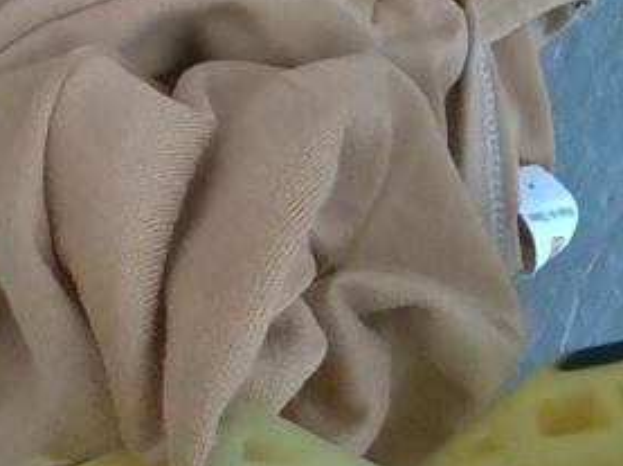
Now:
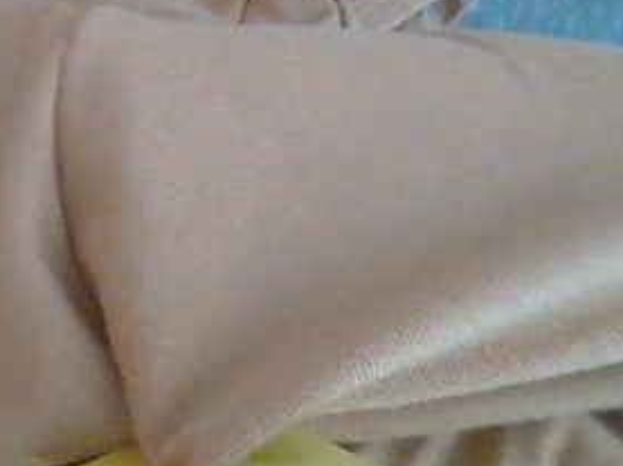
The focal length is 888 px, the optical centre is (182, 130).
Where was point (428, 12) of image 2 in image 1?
[534, 21]
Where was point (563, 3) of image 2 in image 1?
out of view
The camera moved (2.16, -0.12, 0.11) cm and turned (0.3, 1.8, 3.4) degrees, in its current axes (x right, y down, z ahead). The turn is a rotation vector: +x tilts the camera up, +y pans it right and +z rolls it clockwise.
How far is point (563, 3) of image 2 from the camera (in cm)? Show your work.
In image 1: out of view, so can't triangulate
Depth by eye ≈ 36.2 cm
